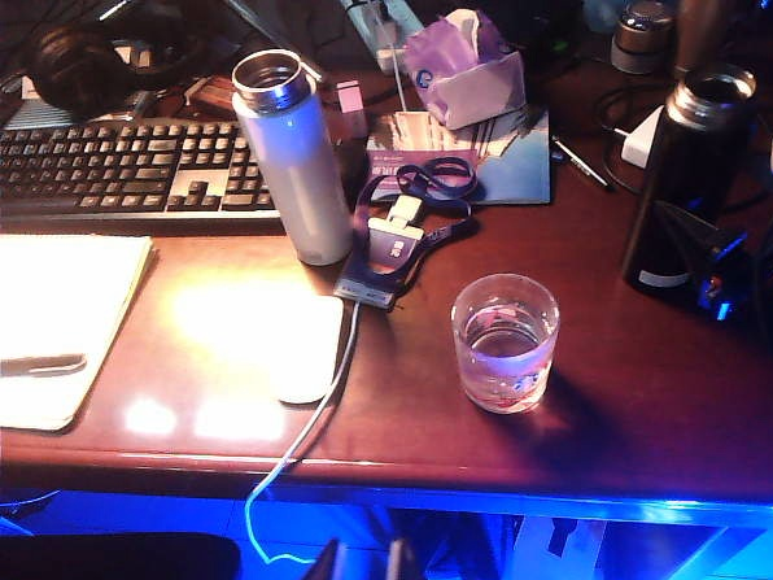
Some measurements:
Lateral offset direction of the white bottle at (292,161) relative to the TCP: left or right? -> left
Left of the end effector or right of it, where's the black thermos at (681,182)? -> right
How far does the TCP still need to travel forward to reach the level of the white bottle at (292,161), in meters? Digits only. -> 0.423
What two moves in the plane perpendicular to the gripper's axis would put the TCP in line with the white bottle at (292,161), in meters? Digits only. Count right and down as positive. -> [-0.106, 0.048]
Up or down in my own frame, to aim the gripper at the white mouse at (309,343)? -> down
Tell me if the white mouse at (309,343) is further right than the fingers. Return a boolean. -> false
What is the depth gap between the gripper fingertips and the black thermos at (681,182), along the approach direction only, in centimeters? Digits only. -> 36.1
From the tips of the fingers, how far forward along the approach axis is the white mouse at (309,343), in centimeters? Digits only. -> 38.8
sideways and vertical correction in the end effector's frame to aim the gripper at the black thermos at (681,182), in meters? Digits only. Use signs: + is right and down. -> [0.192, 0.046]
